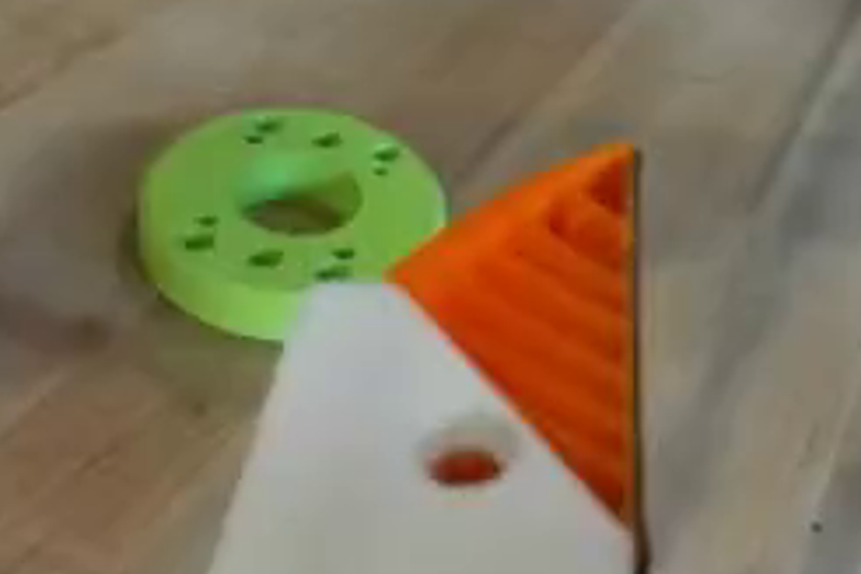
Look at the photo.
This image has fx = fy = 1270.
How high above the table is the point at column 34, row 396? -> 0.0 centimetres
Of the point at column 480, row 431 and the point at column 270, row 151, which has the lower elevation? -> the point at column 270, row 151
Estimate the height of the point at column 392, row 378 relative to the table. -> 20.1 centimetres
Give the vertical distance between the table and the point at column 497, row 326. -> 20.0 centimetres
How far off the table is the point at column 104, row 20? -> 0.0 centimetres
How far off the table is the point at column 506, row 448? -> 20.4 centimetres
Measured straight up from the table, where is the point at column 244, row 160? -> 2.1 centimetres
